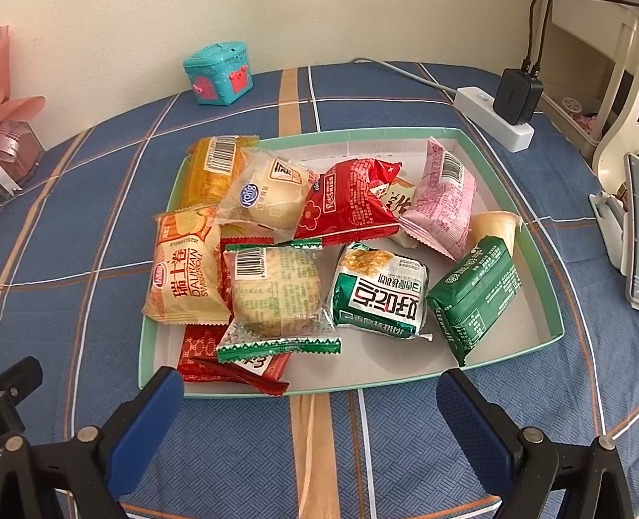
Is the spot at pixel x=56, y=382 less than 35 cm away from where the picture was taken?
Yes.
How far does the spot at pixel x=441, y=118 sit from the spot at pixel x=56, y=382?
Just about 52 cm.
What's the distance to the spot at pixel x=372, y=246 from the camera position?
About 24 cm.
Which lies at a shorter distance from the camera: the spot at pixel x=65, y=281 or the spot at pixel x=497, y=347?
The spot at pixel x=497, y=347 is nearer.
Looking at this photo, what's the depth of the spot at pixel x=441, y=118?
I'd estimate 34 cm.
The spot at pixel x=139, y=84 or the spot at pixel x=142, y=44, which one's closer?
Looks like the spot at pixel x=142, y=44.
